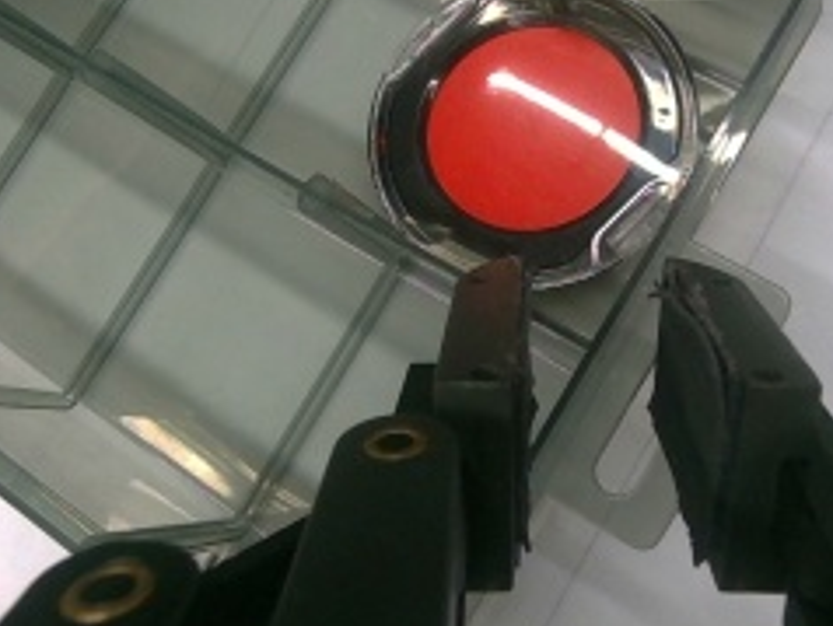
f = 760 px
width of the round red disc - 3.9 cm
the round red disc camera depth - 13.9 cm
